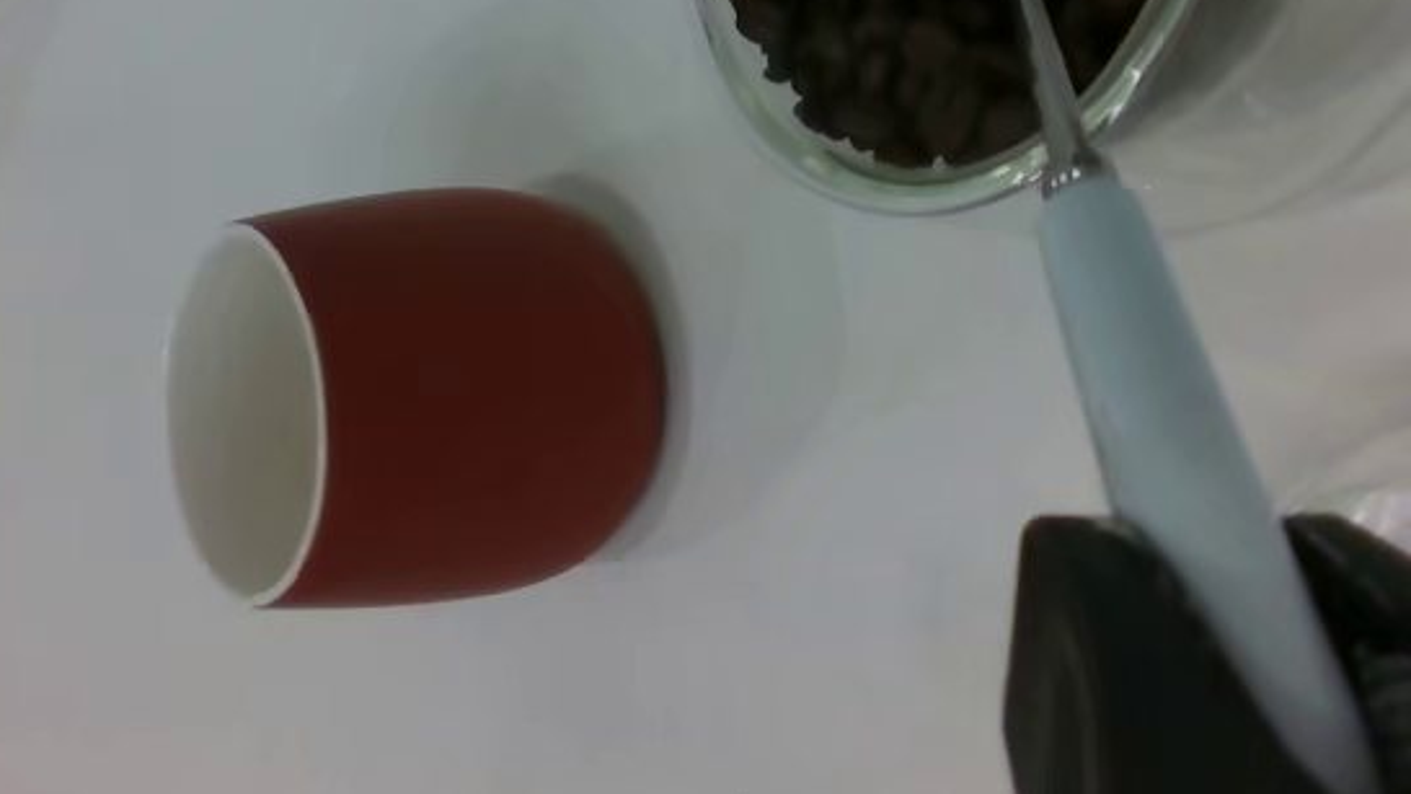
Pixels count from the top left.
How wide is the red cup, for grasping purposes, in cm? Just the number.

11.1

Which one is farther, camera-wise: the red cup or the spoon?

red cup

